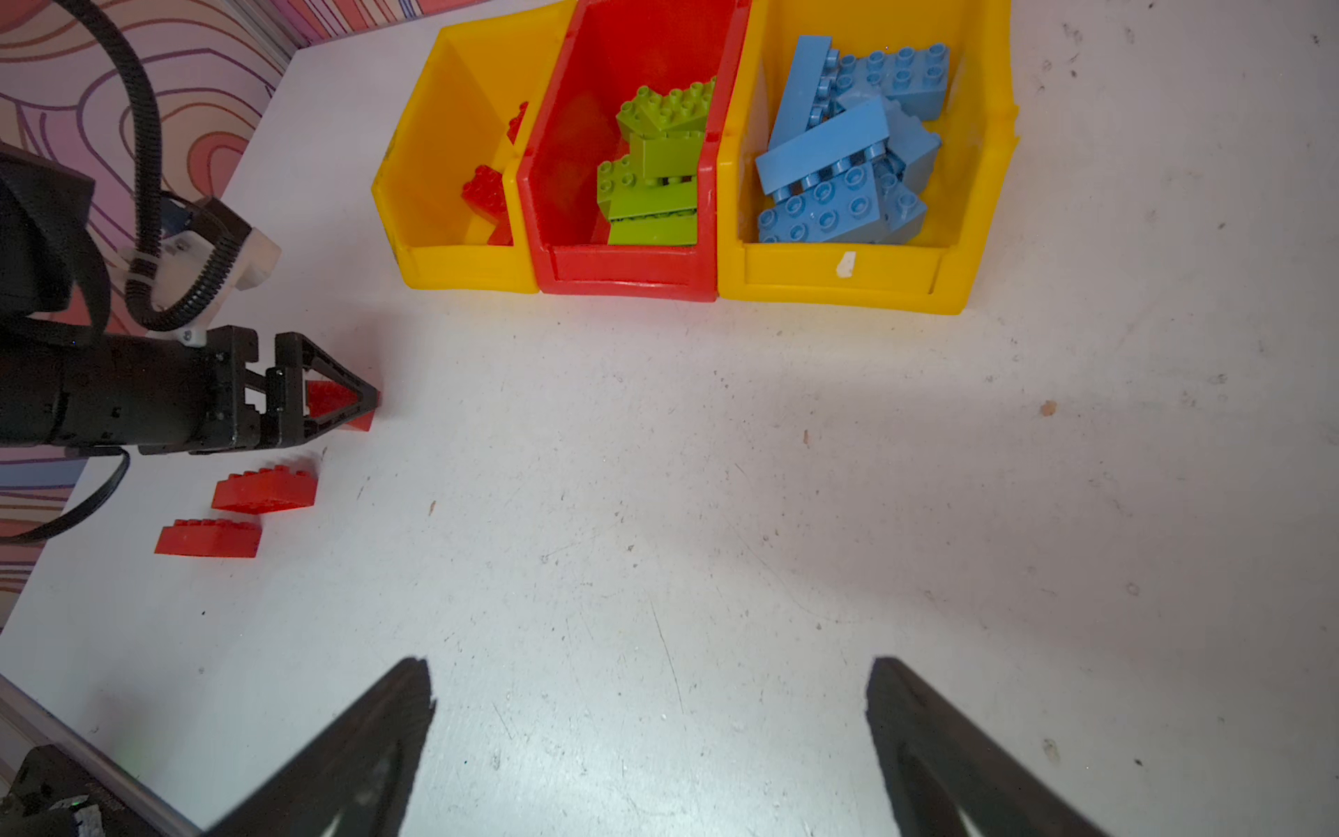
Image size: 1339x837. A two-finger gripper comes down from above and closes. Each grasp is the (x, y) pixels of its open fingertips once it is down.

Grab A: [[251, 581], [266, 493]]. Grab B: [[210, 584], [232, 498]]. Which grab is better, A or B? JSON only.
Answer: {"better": "B", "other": "slips"}

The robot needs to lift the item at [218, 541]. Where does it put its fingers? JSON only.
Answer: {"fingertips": [[212, 571], [230, 509]]}

